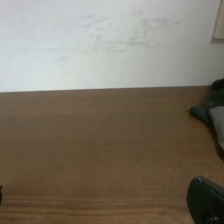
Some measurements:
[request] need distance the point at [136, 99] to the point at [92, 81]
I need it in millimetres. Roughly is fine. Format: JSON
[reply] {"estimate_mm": 147}
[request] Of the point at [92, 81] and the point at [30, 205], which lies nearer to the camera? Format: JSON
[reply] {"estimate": "point at [30, 205]"}
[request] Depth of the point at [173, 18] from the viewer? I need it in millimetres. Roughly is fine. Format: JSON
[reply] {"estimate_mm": 550}
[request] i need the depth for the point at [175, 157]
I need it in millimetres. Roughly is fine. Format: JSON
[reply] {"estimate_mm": 367}
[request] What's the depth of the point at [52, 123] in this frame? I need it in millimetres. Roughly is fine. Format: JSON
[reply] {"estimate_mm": 458}
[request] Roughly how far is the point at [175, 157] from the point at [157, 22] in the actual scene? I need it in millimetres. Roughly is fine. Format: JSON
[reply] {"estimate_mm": 369}
